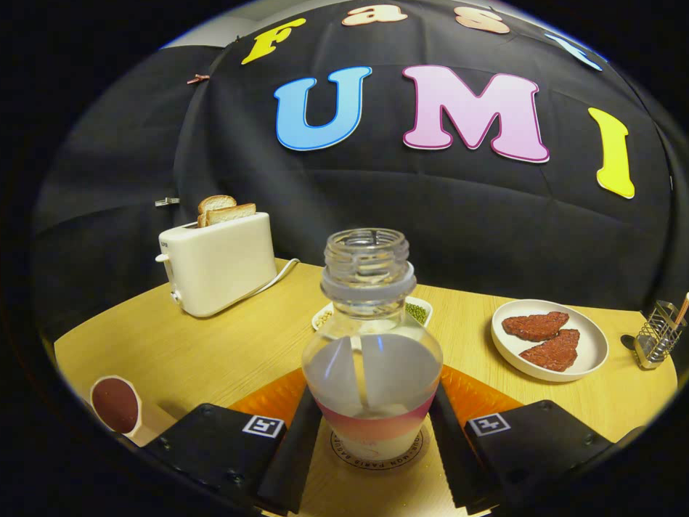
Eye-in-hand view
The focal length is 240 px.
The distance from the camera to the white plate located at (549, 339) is 227 mm.
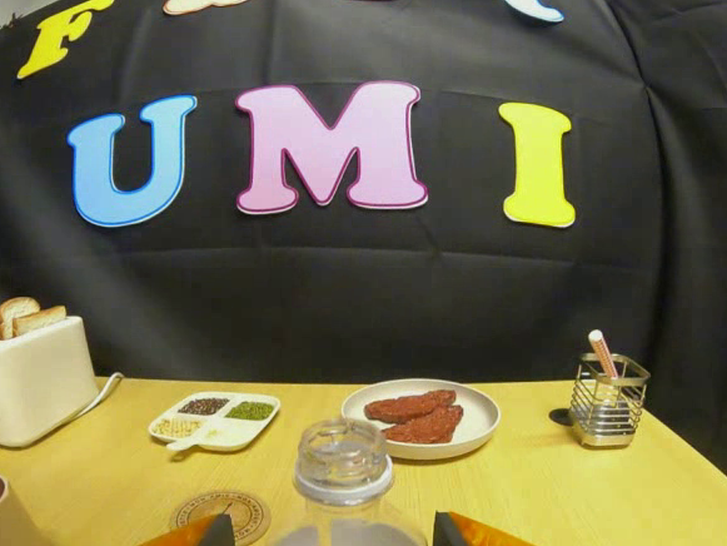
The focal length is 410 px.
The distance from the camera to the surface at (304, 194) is 761 mm.
